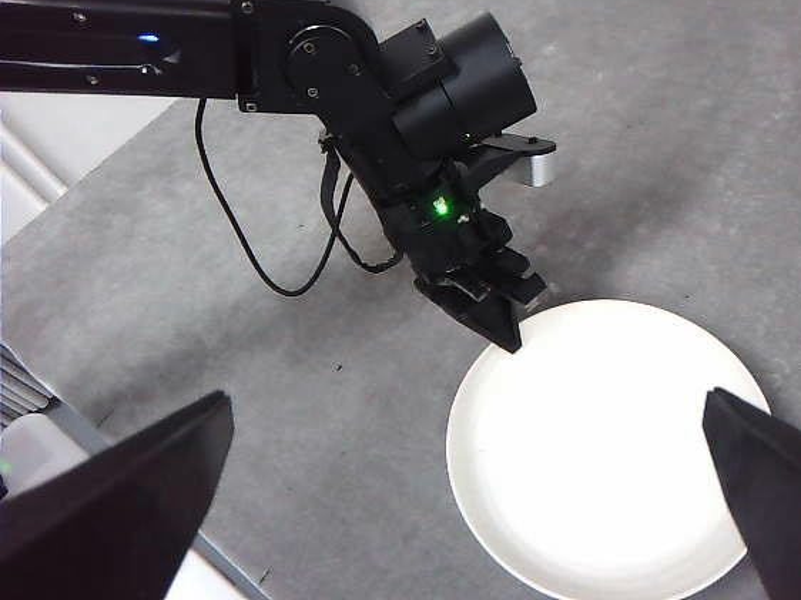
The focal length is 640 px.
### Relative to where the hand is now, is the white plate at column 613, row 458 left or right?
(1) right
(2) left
1

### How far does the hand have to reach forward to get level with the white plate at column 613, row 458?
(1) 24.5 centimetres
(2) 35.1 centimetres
1

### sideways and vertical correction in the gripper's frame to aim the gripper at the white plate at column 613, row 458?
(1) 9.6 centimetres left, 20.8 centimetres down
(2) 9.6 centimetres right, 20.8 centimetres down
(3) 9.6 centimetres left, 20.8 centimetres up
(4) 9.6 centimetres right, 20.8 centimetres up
2

